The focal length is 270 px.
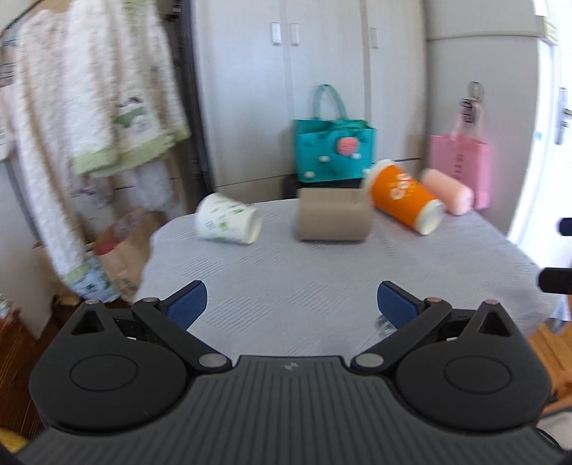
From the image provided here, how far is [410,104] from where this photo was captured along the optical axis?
111.1cm

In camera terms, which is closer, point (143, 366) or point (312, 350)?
point (143, 366)

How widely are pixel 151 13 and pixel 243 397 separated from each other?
1.043 m

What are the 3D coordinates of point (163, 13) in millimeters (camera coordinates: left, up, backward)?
(599, 989, -874)

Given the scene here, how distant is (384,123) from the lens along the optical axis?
1.128 metres

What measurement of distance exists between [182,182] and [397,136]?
105.8cm

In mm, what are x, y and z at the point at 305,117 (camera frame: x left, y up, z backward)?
(-68, 423, -1030)

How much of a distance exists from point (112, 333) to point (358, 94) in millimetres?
1183

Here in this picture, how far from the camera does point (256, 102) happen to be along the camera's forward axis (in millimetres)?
957

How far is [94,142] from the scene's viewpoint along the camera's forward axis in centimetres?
47.4

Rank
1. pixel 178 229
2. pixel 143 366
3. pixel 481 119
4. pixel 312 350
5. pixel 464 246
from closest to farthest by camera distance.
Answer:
pixel 143 366 → pixel 312 350 → pixel 464 246 → pixel 178 229 → pixel 481 119

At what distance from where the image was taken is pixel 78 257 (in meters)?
0.663

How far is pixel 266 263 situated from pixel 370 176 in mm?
236

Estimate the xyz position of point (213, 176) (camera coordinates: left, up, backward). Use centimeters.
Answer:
(30.8, 18.1, -105.7)

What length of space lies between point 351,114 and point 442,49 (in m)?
0.585

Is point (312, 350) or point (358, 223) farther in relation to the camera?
point (358, 223)

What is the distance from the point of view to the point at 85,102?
17.03 inches

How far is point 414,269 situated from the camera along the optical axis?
32.7 centimetres

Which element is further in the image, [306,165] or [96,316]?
[306,165]

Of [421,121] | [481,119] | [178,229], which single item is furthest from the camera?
[421,121]

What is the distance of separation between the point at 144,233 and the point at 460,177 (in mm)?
1301

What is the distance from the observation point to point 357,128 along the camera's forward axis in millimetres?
894

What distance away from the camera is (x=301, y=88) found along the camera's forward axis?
0.970 metres
